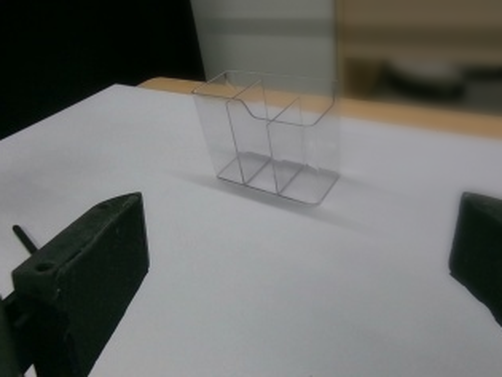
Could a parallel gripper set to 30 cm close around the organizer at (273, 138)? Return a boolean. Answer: true
